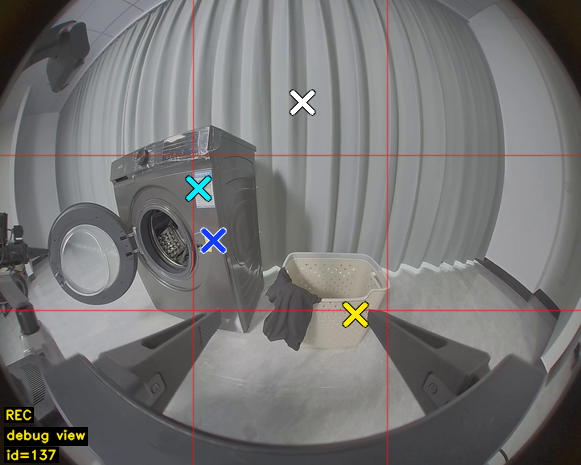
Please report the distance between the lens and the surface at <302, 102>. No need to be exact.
approximately 779 mm
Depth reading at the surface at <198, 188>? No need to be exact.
approximately 418 mm
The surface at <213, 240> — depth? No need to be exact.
approximately 476 mm
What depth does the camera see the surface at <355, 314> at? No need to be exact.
approximately 499 mm
